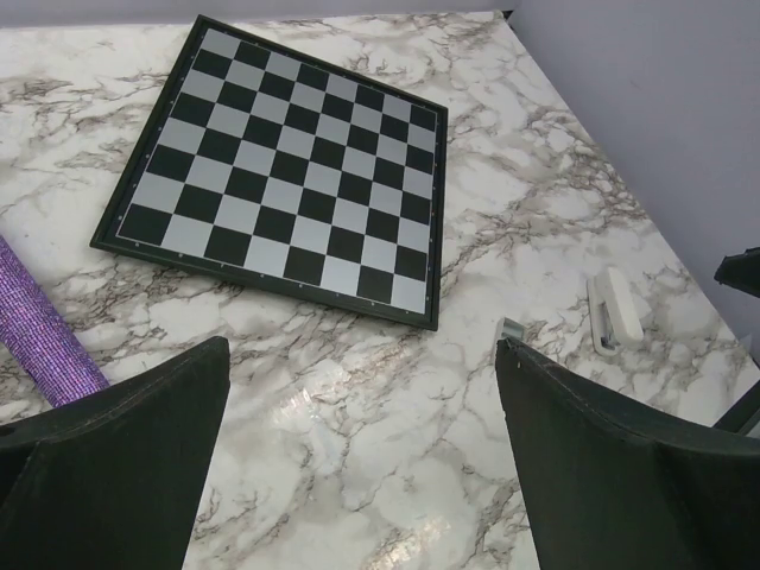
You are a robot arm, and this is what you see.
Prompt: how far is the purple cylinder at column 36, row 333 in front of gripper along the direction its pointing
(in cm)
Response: 10.6 centimetres.

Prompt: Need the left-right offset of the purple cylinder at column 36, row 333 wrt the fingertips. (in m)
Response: Close to 0.241 metres left.

